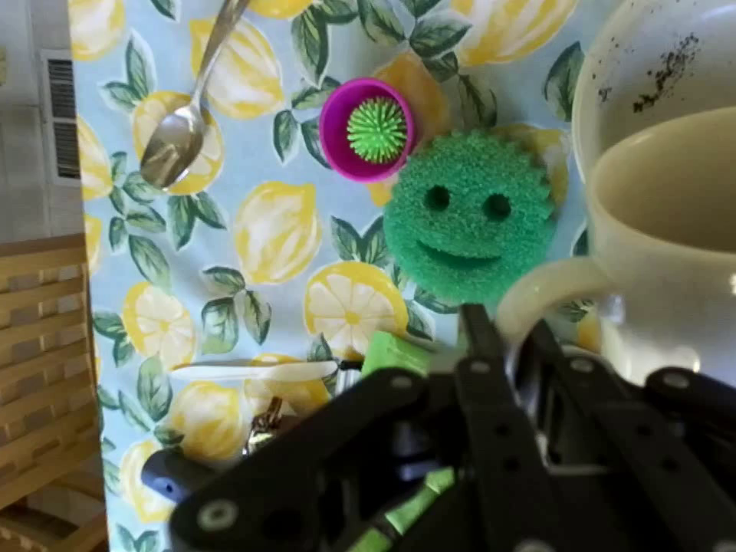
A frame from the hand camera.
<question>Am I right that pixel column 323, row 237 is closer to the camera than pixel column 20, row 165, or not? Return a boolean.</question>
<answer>true</answer>
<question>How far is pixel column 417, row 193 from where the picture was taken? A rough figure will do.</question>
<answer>0.33 meters</answer>
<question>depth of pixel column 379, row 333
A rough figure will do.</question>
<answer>0.39 meters</answer>
